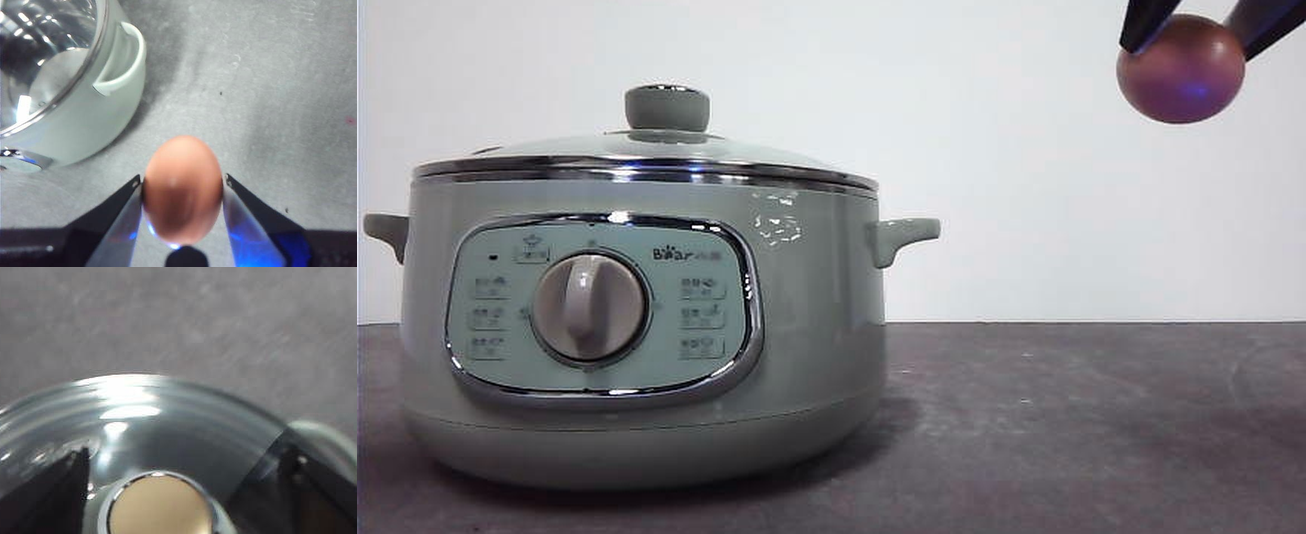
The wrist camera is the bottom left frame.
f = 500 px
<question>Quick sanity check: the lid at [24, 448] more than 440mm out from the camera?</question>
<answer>No</answer>
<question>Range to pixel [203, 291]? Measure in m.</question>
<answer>About 0.592m</answer>
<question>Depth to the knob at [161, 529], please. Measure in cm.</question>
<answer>About 19.1cm</answer>
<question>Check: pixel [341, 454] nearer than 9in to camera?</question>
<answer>No</answer>
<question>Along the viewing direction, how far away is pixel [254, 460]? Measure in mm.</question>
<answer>About 307mm</answer>
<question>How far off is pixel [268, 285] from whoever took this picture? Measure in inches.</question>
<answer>About 24.3in</answer>
